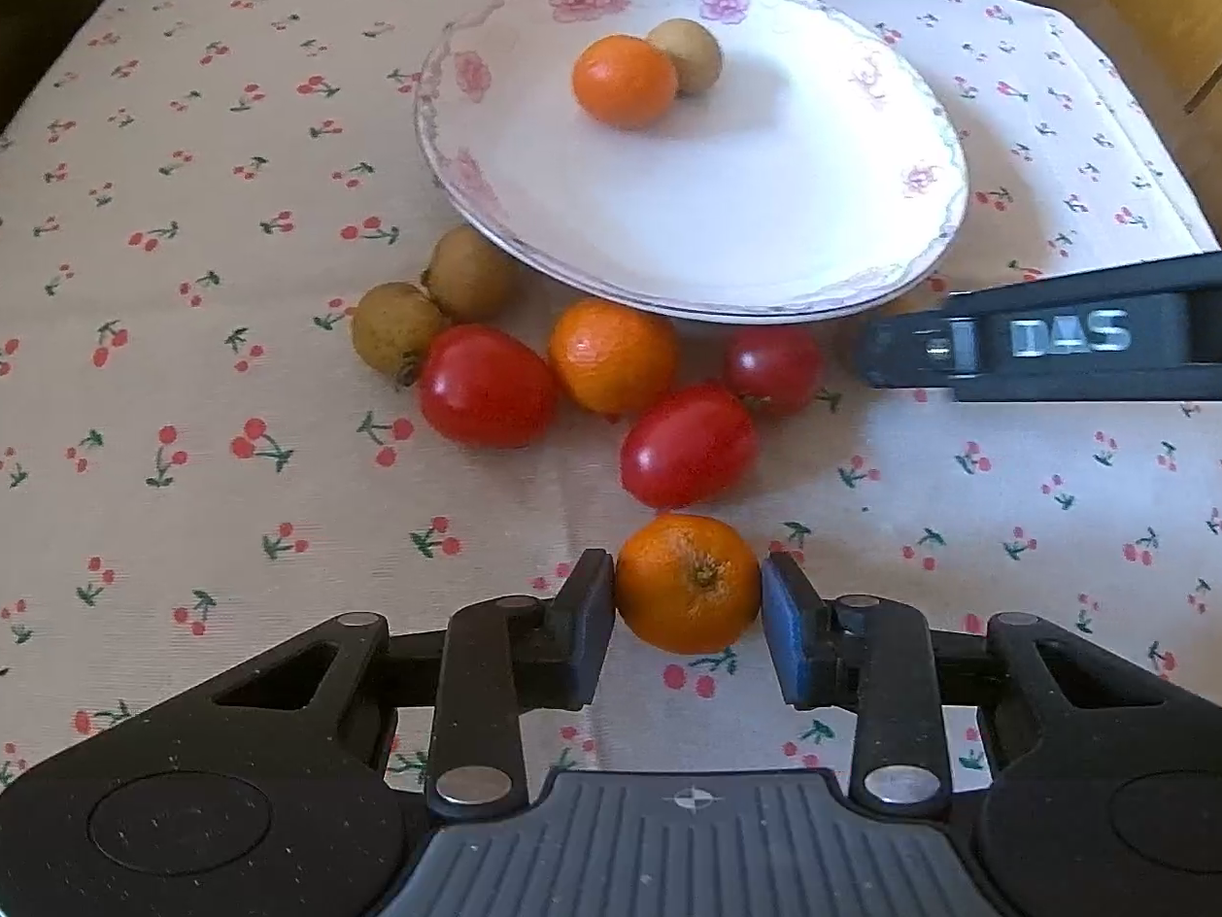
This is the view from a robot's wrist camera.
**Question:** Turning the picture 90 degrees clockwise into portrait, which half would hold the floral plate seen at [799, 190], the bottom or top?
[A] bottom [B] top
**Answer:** A

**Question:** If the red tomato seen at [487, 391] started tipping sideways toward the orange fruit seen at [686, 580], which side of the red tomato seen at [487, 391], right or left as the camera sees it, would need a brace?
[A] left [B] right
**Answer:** B

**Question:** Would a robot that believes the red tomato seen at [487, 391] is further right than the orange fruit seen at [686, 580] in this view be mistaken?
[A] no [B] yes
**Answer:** B

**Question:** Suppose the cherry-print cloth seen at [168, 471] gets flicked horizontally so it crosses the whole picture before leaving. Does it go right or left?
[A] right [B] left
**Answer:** A

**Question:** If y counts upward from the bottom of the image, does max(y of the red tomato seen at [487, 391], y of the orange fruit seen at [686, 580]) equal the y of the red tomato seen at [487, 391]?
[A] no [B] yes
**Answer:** B

